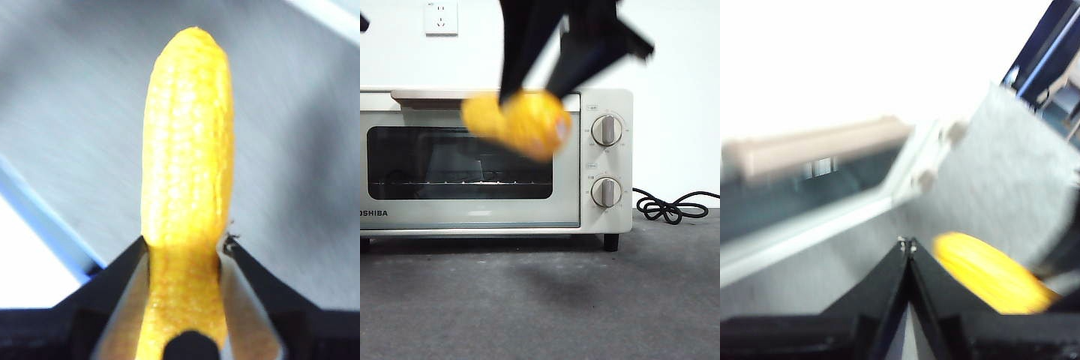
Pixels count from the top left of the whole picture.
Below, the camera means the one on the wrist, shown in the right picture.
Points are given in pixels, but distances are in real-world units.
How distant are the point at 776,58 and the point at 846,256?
0.819ft

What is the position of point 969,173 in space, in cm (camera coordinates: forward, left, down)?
(60.5, -12.4, -1.1)

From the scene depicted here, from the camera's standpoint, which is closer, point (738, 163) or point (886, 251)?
point (738, 163)

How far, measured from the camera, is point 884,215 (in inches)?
17.96

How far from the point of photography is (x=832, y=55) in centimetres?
22.1

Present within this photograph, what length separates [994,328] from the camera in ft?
0.17

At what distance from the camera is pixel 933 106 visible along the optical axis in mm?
313

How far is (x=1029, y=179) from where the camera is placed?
67.4 cm

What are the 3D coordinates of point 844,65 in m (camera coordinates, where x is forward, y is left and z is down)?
(0.233, 0.038, -0.078)

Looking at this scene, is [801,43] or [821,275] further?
[821,275]

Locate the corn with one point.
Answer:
(988, 274)

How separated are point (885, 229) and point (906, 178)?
0.08 meters

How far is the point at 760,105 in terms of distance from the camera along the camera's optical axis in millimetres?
196

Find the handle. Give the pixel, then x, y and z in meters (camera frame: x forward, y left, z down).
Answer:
(812,146), at (0.201, 0.051, -0.020)

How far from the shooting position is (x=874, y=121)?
249 mm

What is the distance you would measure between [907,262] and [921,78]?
0.22 meters

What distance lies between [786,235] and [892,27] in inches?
8.52

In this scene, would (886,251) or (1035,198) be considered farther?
(1035,198)

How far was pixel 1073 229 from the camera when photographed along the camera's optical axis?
0.810 ft
